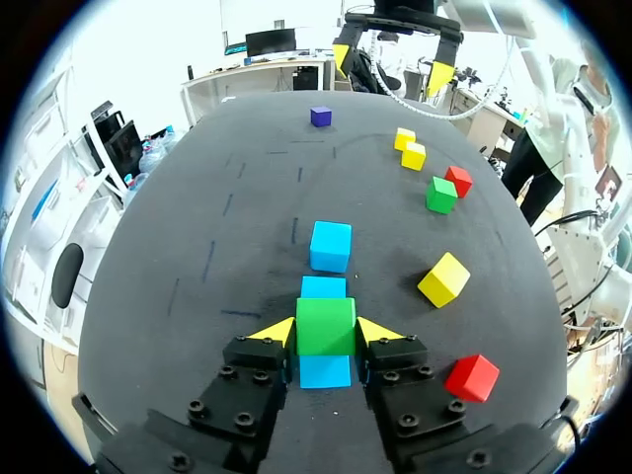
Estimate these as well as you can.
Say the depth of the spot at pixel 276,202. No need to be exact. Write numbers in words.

twenty-three centimetres

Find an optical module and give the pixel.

not found

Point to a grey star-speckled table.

can't see any grey star-speckled table

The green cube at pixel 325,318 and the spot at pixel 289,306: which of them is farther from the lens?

the spot at pixel 289,306

